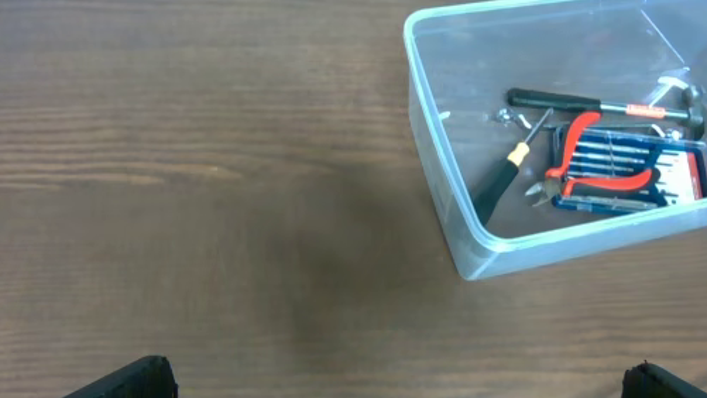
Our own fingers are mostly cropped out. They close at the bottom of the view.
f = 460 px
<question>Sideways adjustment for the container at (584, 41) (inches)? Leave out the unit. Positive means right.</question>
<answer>6.0</answer>
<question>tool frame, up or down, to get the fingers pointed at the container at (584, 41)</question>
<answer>up</answer>
